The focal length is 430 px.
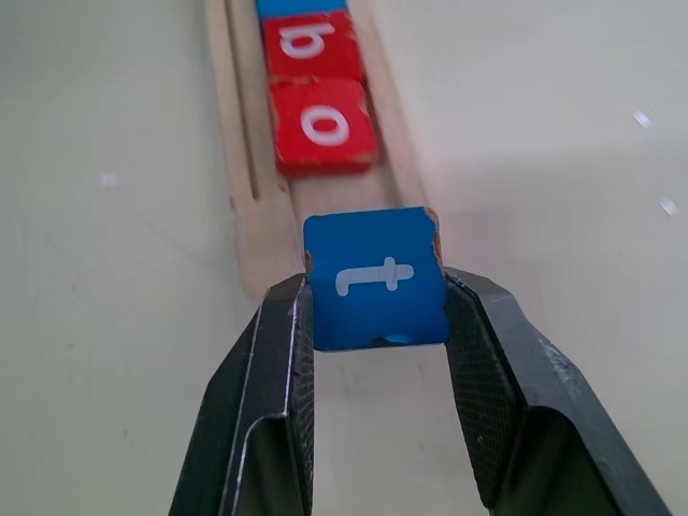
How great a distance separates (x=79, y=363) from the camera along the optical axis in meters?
0.119

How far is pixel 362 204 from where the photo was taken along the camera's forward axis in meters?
0.135

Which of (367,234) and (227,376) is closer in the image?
(227,376)

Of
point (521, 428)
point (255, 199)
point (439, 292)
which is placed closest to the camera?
point (521, 428)

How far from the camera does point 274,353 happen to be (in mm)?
68

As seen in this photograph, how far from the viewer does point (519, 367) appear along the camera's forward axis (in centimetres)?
6.3

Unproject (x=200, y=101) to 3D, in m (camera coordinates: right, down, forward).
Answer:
(-0.049, -0.055, 0.150)

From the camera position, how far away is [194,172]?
140mm

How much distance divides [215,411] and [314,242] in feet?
0.166

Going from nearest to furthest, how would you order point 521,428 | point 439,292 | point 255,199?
point 521,428
point 439,292
point 255,199

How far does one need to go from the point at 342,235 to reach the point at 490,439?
0.179ft

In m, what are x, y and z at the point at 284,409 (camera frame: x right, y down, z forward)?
(-0.008, 0.022, 0.060)

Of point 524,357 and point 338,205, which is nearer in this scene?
point 524,357

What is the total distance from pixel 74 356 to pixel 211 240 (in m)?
0.051

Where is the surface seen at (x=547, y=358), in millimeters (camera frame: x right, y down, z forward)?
(32, 15, 64)

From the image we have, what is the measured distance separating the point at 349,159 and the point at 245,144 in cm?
3.6

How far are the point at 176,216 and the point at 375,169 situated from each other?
0.215 ft

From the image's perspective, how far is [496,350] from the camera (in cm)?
6.6

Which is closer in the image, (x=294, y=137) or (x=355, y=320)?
(x=355, y=320)

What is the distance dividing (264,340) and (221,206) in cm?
7.6

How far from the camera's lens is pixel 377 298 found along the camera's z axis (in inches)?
3.78

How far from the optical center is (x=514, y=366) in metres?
0.063

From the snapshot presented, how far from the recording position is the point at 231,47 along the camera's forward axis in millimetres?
155
